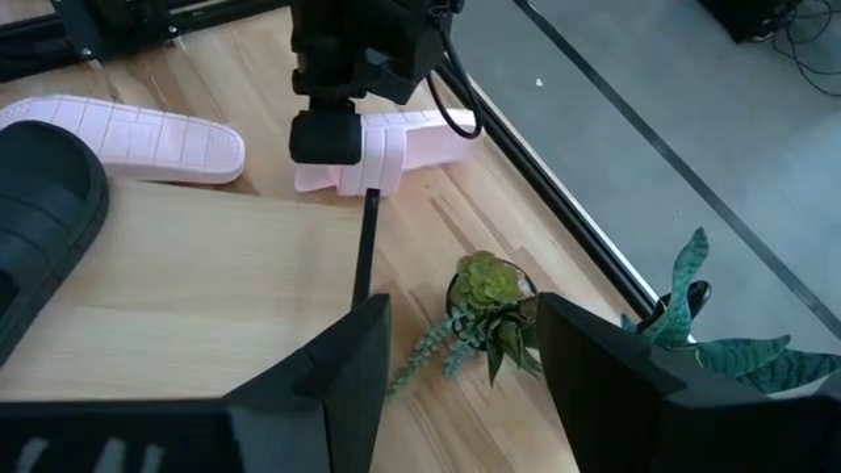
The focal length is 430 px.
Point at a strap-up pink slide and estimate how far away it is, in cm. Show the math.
Position in the image: (410, 139)
Edge pixels: (381, 114), (387, 193)
Apparent size = √((387 − 381)² + (193 − 114)²) = 79 px
Physical size ≈ 9.7 cm
Distance = focal length × physical size ÷ apparent size = 430 × 9.7 ÷ 79 = 52.8 cm
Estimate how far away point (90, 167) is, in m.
0.320
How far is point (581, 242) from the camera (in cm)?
57.6
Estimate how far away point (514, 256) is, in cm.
55.3
